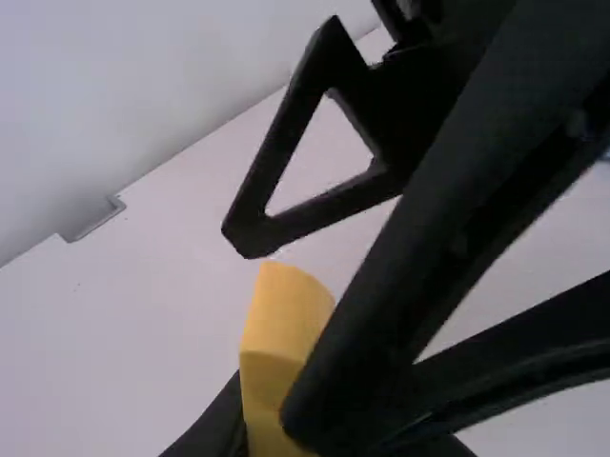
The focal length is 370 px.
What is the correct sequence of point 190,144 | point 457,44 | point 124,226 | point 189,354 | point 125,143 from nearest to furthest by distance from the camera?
point 457,44
point 189,354
point 124,226
point 125,143
point 190,144

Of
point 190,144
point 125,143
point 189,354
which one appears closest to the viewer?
point 189,354

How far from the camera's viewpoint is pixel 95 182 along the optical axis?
0.410 m

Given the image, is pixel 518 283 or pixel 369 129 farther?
pixel 518 283

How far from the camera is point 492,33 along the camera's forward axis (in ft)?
0.258

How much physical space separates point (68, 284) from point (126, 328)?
8.5 centimetres

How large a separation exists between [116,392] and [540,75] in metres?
0.304

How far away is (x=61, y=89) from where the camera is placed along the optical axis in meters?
0.348

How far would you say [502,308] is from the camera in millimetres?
279

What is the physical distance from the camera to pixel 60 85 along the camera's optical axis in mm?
346

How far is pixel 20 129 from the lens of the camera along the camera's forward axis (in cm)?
33.7

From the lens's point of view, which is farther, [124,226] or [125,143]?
[125,143]

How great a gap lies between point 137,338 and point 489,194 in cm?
30.6

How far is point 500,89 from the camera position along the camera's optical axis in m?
0.039

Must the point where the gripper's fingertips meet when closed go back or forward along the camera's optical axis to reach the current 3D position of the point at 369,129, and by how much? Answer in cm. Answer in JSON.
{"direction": "forward", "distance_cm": 3.1}

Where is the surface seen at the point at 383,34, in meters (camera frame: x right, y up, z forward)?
(0.122, 0.343, 0.642)

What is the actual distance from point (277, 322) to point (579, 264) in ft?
1.060

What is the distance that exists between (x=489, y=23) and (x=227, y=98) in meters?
0.468

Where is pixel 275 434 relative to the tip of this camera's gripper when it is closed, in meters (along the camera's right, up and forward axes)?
(-0.006, 0.003, -0.038)

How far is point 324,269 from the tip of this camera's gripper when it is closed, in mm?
222

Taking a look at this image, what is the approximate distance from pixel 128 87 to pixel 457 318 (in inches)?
15.48

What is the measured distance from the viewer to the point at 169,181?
417 mm

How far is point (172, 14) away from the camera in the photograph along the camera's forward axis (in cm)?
39.5

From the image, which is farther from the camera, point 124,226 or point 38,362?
point 124,226

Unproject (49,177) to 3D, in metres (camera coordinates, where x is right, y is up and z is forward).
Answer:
(-0.267, 0.055, 0.373)

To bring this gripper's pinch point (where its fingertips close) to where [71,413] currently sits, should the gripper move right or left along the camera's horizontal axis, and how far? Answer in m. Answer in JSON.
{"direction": "left", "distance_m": 0.166}

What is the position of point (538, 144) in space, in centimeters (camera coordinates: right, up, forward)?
(2.2, 0.9, 3.6)
